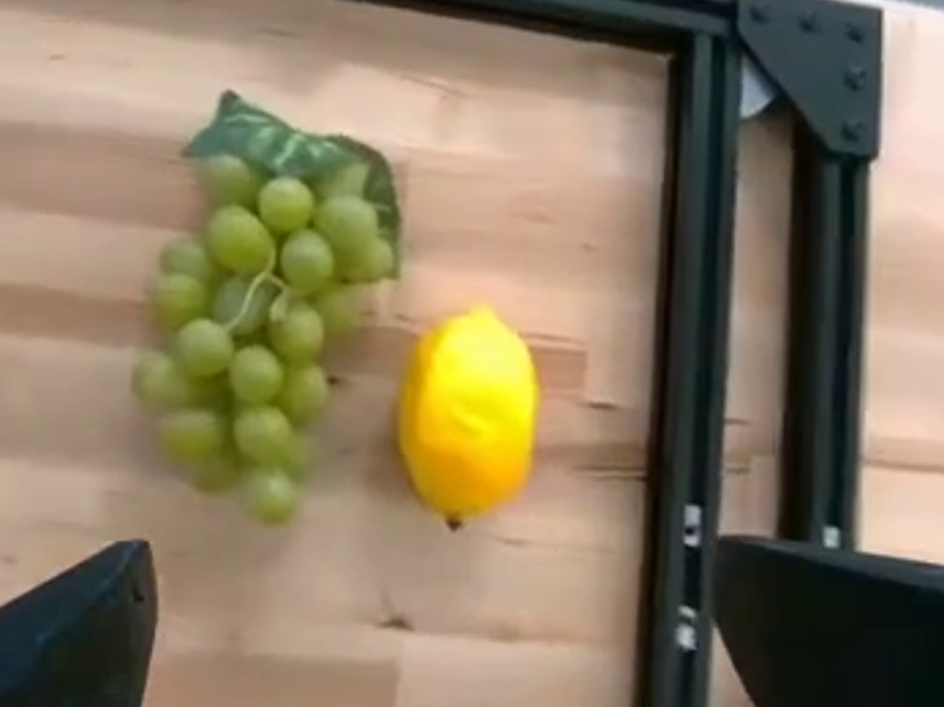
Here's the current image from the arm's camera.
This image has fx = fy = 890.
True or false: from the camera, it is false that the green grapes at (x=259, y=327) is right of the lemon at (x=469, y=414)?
true

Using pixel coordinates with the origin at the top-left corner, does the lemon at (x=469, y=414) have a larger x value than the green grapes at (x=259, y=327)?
yes

